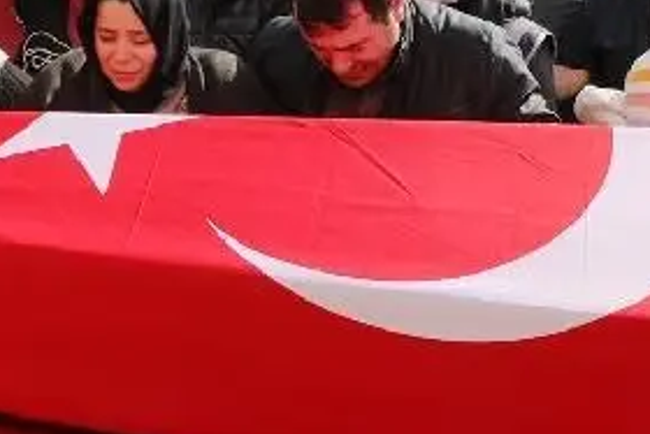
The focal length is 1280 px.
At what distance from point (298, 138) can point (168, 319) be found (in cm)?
44

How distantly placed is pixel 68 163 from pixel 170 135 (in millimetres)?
201

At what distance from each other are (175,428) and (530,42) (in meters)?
1.56

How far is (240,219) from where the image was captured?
7.33ft

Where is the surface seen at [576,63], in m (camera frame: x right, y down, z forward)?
(0.76, -0.47, 3.88)

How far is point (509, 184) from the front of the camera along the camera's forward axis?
221 cm

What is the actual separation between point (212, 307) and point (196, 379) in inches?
5.0

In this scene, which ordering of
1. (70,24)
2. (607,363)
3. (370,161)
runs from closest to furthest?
(607,363)
(370,161)
(70,24)

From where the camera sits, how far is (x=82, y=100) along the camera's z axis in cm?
275

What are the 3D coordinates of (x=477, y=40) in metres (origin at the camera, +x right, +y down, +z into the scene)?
(0.33, -0.38, 2.75)

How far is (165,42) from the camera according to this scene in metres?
2.66

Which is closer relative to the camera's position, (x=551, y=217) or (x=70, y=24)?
(x=551, y=217)

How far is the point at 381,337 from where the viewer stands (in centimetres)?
203

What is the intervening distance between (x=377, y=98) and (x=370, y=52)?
15 centimetres

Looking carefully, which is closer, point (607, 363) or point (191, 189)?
point (607, 363)

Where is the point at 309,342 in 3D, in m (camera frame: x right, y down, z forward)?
(-0.02, 0.20, 2.07)

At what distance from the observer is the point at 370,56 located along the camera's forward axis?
103 inches

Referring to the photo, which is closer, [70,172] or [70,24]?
[70,172]

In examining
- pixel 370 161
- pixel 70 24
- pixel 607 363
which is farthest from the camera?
pixel 70 24

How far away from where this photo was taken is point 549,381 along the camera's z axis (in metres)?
1.96

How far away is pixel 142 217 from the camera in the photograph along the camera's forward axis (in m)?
2.27

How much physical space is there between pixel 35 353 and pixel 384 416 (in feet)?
2.11

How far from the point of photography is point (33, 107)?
2804 millimetres
